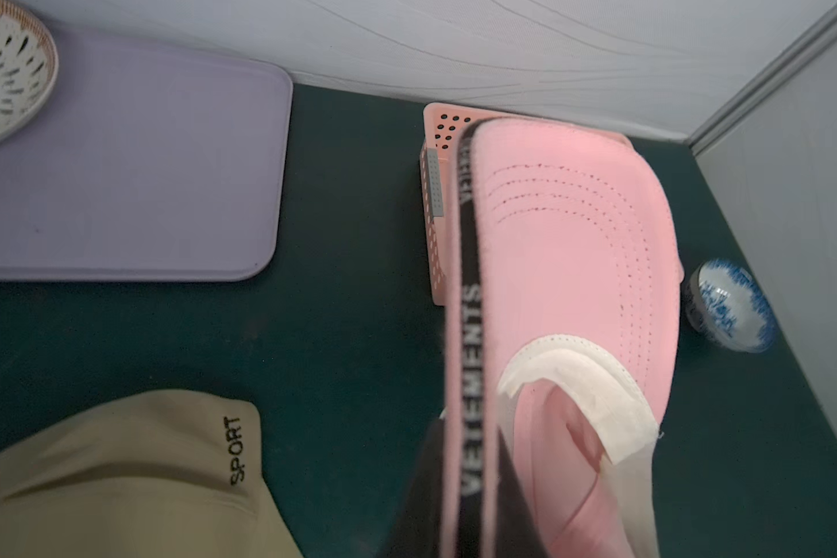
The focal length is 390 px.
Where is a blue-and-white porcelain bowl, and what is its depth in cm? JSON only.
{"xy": [728, 312], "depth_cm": 53.0}
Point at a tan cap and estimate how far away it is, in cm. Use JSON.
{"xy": [134, 491], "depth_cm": 22.4}
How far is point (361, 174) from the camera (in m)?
0.466
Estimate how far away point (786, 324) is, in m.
0.622
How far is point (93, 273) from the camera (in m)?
0.324
